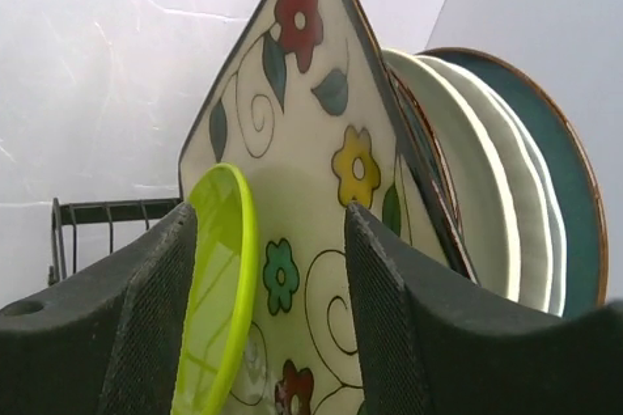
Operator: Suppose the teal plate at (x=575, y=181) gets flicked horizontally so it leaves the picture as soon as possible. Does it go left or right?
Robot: Right.
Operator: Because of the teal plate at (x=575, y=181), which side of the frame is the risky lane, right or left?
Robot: Right.
